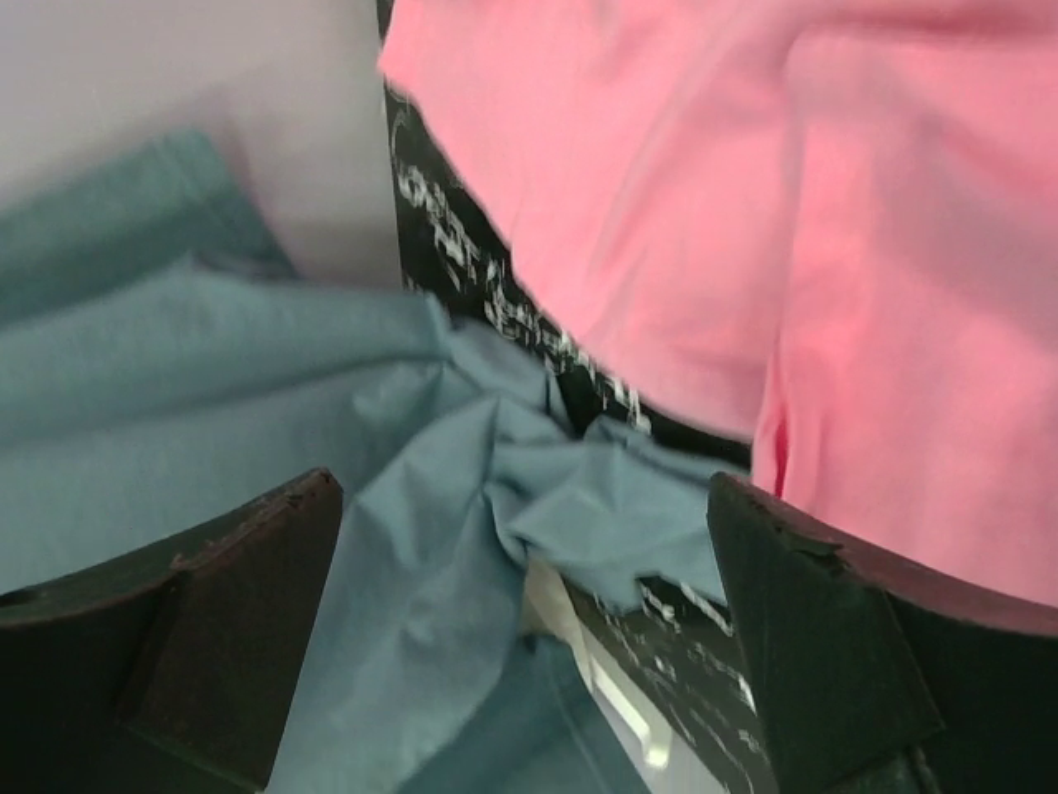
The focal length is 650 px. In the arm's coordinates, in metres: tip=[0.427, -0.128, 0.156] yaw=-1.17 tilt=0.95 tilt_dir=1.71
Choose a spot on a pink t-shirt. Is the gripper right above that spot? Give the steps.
Pink t-shirt: pixel (781, 207)
Spot straight below the gripper: (853, 318)
Error right in the picture ≈ -0.041 m
Error up in the picture ≈ 0.024 m
Picture right, in the arm's axes = (cos(yaw), sin(yaw)) = (cos(-1.17), sin(-1.17)) = (0.390, -0.921)
Picture up, in the arm's axes = (-sin(yaw), cos(yaw)) = (0.921, 0.390)
Move = error right · picture right + error up · picture up = -0.041 · (0.390, -0.921) + 0.024 · (0.921, 0.390) = (0.006, 0.047) m
Goal = tip + move = (0.427, -0.128) + (0.006, 0.047) = (0.433, -0.081) m
Distance to move = √(0.006² + 0.047²) = 0.047 m
Lined up (within 0.02 m)? 0.047 ≥ 0.02, so no
